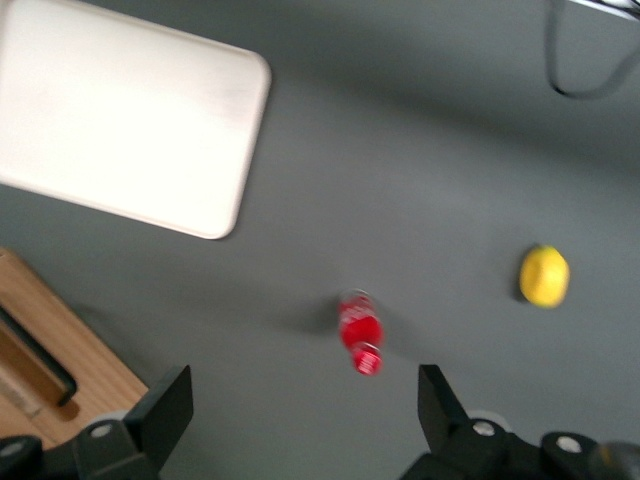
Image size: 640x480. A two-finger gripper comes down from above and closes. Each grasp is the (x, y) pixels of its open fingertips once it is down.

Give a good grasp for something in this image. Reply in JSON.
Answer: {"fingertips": [[516, 266], [566, 287]]}

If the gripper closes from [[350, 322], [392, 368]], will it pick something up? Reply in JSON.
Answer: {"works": true}

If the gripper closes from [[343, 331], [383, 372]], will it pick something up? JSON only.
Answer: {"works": true}

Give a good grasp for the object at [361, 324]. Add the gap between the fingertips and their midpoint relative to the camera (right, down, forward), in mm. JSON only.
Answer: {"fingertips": [[335, 359], [391, 336]], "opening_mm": 68, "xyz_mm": [43, 121, 432]}

